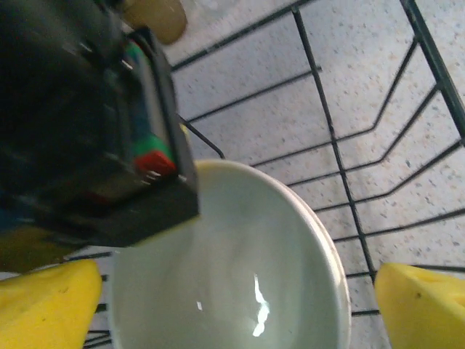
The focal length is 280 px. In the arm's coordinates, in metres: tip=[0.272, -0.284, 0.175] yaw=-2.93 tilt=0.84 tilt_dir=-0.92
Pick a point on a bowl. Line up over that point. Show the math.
Bowl: at (248, 275)
Spot straight below the gripper: (274, 271)
Gap right in the picture ≈ -0.016 m
Gap up in the picture ≈ -0.003 m
Picture right, in the arm's axes = (cos(yaw), sin(yaw)) = (cos(-2.93), sin(-2.93)) = (-0.978, -0.210)
Picture up, in the arm's axes = (-sin(yaw), cos(yaw)) = (0.210, -0.978)
Move = gap right * picture right + gap up * picture up = -0.016 * (-0.978, -0.210) + (-0.003) * (0.210, -0.978) = (0.015, 0.006) m
New position = tip + move = (0.272, -0.284) + (0.015, 0.006) = (0.287, -0.278) m
Distance to move = sqrt(0.015^2 + 0.006^2) = 0.016 m
Lined up before moving (within 0.02 m)? 0.016 < 0.02, so yes
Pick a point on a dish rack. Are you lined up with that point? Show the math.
Dish rack: at (422, 40)
Spot straight below the gripper: (274, 271)
Gap right in the picture ≈ 0.070 m
Gap up in the picture ≈ 0.096 m
Picture right, in the arm's axes = (cos(yaw), sin(yaw)) = (cos(-2.93), sin(-2.93)) = (-0.978, -0.210)
Picture up, in the arm's axes = (-sin(yaw), cos(yaw)) = (0.210, -0.978)
Move = gap right * picture right + gap up * picture up = 0.070 * (-0.978, -0.210) + 0.096 * (0.210, -0.978) = (-0.048, -0.109) m
New position = tip + move = (0.272, -0.284) + (-0.048, -0.109) = (0.224, -0.393) m
Distance to move = sqrt((-0.048)^2 + (-0.109)^2) = 0.119 m
Lined up (within 0.02 m)? 0.119 >= 0.02, so no
